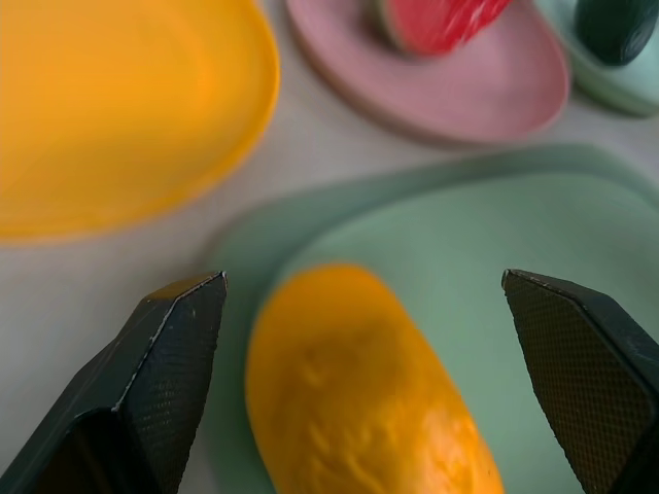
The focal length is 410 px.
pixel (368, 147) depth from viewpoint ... 21.7 cm
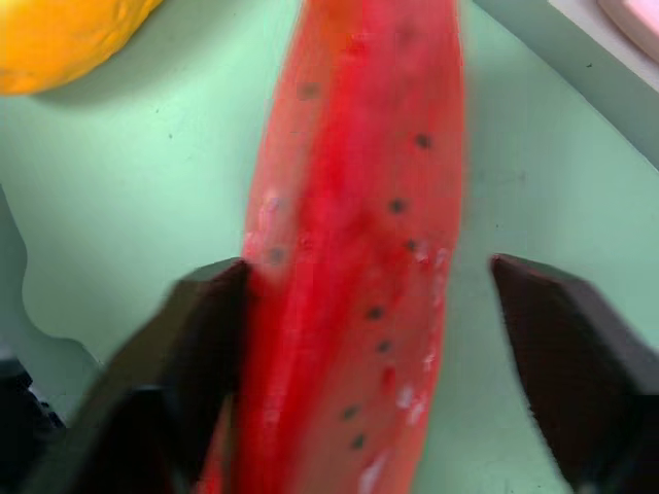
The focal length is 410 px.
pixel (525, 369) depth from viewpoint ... 8.1 cm
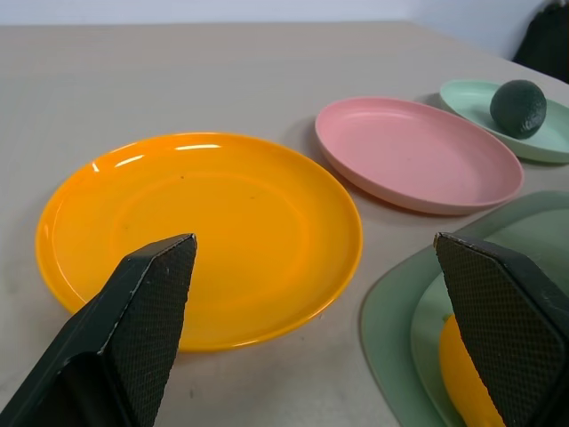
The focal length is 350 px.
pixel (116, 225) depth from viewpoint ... 22.2 cm
